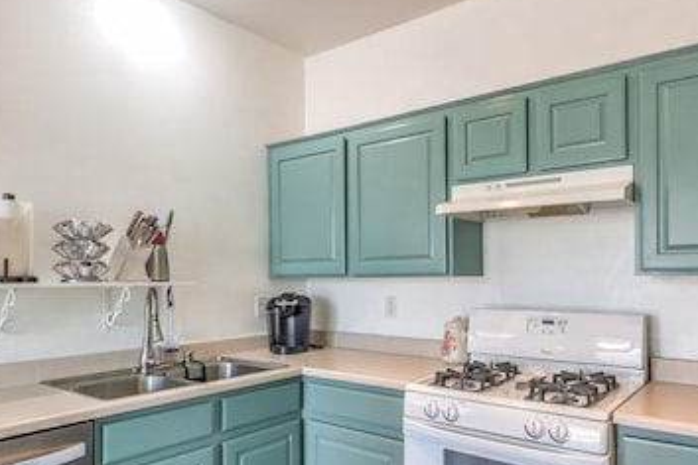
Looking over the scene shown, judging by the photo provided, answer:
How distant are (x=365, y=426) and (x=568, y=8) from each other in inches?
79.6

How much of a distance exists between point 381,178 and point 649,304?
51.1 inches

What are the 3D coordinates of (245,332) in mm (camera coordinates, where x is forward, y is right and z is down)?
(2944, -548, 551)

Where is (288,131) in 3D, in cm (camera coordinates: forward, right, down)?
(331, -34, -60)

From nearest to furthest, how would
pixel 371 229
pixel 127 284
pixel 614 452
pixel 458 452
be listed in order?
pixel 614 452 → pixel 458 452 → pixel 127 284 → pixel 371 229

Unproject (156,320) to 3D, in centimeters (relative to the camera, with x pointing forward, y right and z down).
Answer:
(252, -87, 41)

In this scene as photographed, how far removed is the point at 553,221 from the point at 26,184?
216 centimetres

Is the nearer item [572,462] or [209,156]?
[572,462]

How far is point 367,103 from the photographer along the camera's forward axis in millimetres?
3101

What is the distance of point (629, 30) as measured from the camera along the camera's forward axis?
216cm

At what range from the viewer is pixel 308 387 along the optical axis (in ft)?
7.87

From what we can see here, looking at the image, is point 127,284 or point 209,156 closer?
point 127,284

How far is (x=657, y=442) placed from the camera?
1447 mm

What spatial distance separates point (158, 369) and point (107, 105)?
119 cm

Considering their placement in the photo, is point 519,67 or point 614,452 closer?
point 614,452

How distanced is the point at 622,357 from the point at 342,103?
210cm

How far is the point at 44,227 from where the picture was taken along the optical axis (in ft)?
7.44

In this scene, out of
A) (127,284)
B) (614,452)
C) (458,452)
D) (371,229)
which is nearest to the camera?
(614,452)

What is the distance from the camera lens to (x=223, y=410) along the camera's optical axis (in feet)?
6.94

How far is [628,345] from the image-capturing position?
1.92 metres

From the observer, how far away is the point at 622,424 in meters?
1.50

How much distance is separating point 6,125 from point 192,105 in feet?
2.76

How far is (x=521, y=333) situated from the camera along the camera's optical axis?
86.5 inches
